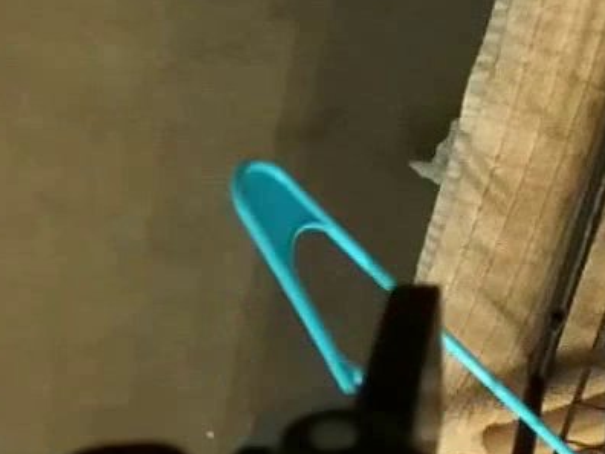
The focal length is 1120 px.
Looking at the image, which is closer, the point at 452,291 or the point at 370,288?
the point at 452,291

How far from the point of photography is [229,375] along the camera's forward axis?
1904 mm

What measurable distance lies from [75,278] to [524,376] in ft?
3.971

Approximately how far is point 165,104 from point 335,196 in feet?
0.887

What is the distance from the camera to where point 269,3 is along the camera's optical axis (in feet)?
5.016

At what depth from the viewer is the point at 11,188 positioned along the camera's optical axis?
181.5cm

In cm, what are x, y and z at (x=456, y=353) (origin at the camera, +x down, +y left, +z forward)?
(8.7, -10.4, 76.1)

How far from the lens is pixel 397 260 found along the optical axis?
1.690m

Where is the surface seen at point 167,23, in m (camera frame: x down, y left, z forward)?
(-0.277, 0.177, 1.586)

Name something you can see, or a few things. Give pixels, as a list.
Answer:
- hanger (274,207)

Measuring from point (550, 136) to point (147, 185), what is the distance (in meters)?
1.133

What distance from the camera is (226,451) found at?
200.2 cm

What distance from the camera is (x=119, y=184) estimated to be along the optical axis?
1.759 metres

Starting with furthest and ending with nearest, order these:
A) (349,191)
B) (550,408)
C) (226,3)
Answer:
(349,191) > (226,3) > (550,408)

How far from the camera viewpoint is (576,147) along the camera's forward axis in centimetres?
67.6

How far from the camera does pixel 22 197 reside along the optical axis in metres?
1.821

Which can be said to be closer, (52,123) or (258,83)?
(258,83)

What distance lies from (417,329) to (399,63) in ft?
4.607
